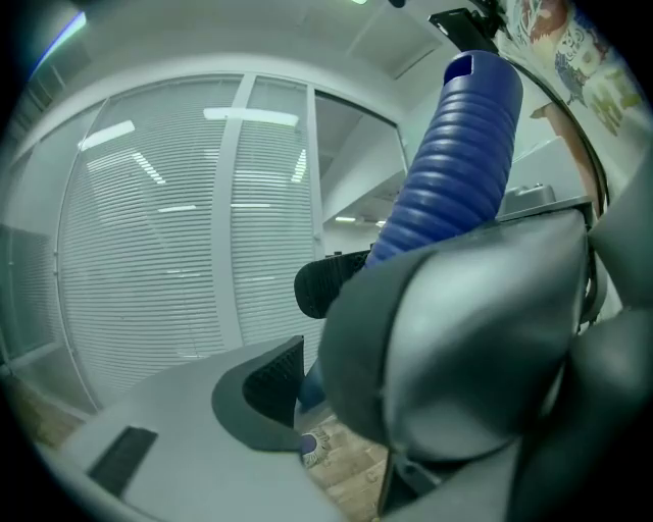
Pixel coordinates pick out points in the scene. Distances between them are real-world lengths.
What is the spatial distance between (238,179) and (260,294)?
0.559 metres

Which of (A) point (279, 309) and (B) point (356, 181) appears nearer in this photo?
(A) point (279, 309)

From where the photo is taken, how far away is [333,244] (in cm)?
409.2

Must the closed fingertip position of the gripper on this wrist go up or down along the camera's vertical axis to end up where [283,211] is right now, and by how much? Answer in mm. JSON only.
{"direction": "up", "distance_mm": 297}

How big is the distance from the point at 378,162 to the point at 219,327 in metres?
2.613

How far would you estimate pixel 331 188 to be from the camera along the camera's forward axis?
361.0 cm

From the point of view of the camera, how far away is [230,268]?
23.83 inches

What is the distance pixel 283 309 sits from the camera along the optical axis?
705 millimetres

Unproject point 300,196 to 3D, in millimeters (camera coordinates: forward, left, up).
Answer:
(764, 158, 340)

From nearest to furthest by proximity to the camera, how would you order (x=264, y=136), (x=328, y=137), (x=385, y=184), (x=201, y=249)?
(x=201, y=249)
(x=264, y=136)
(x=385, y=184)
(x=328, y=137)

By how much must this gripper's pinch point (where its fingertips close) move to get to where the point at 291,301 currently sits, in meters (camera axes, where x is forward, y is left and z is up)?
(0.615, 0.200, -0.145)

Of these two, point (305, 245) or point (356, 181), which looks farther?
point (356, 181)

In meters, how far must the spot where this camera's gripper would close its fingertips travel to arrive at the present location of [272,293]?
0.650

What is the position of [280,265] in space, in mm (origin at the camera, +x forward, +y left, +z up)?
(709, 240, -23)

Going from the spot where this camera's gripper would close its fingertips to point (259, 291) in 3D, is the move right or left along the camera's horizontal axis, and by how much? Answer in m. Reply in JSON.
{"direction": "left", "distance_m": 0.334}

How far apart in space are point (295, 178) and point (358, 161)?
2318 mm

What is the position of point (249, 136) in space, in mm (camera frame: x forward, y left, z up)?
(638, 438, 675)

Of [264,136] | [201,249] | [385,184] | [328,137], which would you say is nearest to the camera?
[201,249]

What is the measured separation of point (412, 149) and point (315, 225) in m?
1.205

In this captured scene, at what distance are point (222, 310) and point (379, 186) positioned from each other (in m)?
2.495

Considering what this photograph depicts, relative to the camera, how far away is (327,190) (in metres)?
3.835

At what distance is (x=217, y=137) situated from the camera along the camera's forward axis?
22.14 inches

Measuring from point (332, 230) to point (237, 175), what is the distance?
11.618 ft

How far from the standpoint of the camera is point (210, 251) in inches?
22.51

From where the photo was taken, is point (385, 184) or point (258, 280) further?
point (385, 184)

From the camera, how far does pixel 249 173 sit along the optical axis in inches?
25.52

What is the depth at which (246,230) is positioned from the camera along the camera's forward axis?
0.645 metres
